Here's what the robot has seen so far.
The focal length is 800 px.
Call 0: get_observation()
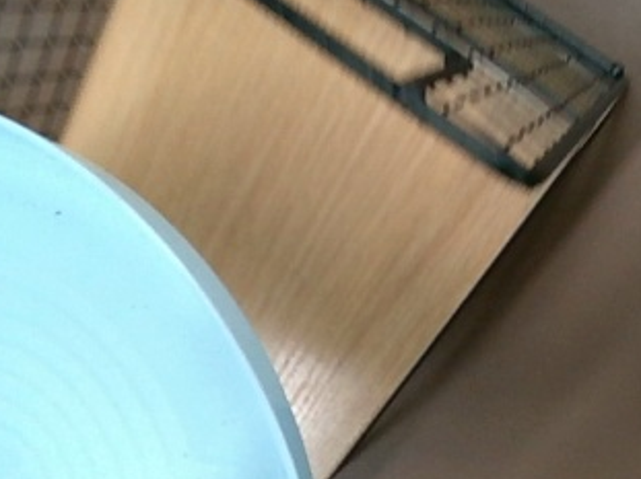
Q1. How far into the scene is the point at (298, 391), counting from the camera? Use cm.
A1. 27.6

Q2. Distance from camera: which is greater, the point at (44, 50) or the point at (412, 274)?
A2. point at (44, 50)

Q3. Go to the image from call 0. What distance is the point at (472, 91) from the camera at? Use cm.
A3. 17.7

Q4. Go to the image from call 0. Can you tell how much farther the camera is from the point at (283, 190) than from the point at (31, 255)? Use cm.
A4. 8.9

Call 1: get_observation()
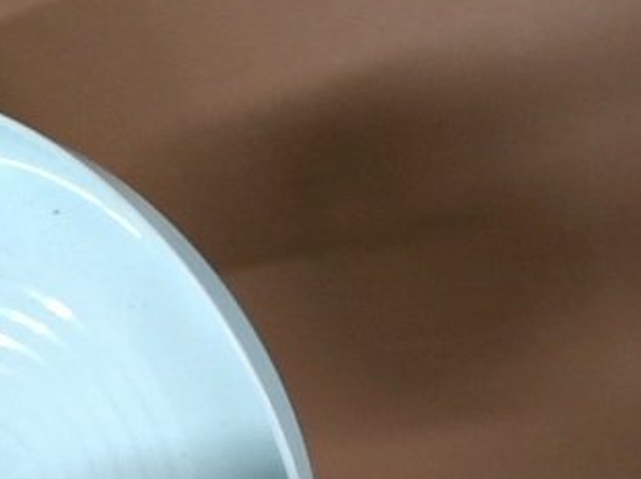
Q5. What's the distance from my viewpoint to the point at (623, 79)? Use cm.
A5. 38.1

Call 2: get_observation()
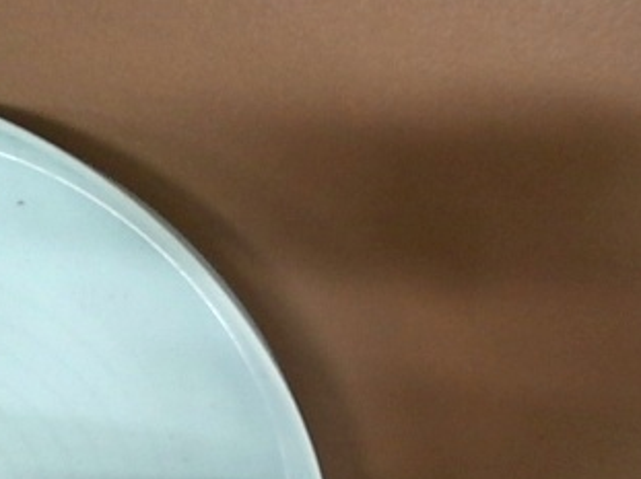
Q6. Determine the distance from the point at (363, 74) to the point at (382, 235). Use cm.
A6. 3.0

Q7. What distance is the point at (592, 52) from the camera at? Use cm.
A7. 13.8

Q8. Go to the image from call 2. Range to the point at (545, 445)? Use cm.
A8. 15.8

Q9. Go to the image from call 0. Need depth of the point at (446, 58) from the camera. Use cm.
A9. 18.6

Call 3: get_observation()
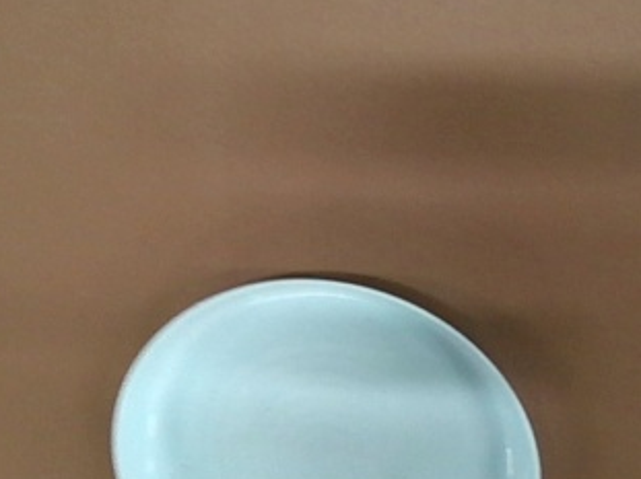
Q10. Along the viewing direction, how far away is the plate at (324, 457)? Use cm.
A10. 35.6

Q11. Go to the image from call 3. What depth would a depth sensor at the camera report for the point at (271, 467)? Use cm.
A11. 36.5

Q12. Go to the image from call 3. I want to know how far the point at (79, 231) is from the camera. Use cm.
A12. 35.0

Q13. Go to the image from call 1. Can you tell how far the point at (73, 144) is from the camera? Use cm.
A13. 48.9

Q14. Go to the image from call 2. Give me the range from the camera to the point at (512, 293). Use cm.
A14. 15.2

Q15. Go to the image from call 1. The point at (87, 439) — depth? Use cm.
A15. 18.1

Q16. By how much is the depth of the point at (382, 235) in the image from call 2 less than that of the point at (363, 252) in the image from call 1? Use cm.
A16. 29.6

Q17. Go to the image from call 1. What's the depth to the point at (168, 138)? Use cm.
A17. 46.8

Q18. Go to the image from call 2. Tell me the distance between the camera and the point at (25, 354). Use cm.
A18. 17.3

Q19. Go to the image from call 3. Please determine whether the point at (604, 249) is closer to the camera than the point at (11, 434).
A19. Yes.

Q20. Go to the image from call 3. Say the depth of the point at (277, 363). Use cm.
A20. 34.6

